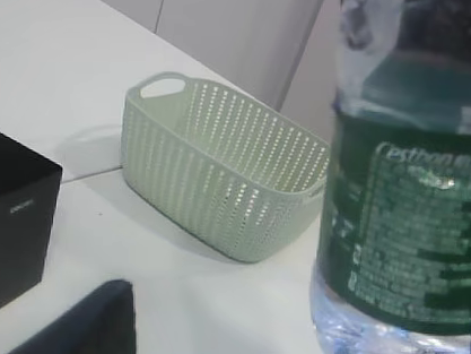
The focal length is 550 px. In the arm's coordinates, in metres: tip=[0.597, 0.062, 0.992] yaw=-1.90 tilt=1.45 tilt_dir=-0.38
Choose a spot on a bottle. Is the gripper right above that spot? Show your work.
Bottle: pixel (454, 128)
Spot straight below the gripper: (303, 319)
Offset right in the image ≈ 0.007 m
Offset up in the image ≈ -0.002 m
Image right, in the arm's axes = (cos(yaw), sin(yaw)) = (cos(-1.90), sin(-1.90)) = (-0.323, -0.946)
Image up, in the arm's axes = (-sin(yaw), cos(yaw)) = (0.946, -0.323)
Move = offset right × image right + offset up × image up = 0.007 × (-0.323, -0.946) + (-0.002) × (0.946, -0.323) = (-0.004, -0.006) m
Goal = tip + move = (0.597, 0.062) + (-0.004, -0.006) = (0.593, 0.056) m
Distance to move = √((-0.004)² + (-0.006)²) = 0.007 m
Lined up (within 0.02 m)? 0.007 < 0.02, so yes
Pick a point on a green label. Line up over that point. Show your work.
Green label: pixel (434, 214)
Spot straight below the gripper: (303, 319)
Offset right in the image ≈ 0.011 m
Offset up in the image ≈ -0.004 m
Image right, in the arm's axes = (cos(yaw), sin(yaw)) = (cos(-1.90), sin(-1.90)) = (-0.323, -0.946)
Image up, in the arm's axes = (-sin(yaw), cos(yaw)) = (0.946, -0.323)
Move = offset right × image right + offset up × image up = 0.011 × (-0.323, -0.946) + (-0.004) × (0.946, -0.323) = (-0.007, -0.009) m
Goal = tip + move = (0.597, 0.062) + (-0.007, -0.009) = (0.590, 0.053) m
Distance to move = √((-0.007)² + (-0.009)²) = 0.011 m
Lined up already (within 0.02 m)? 0.011 < 0.02, so yes
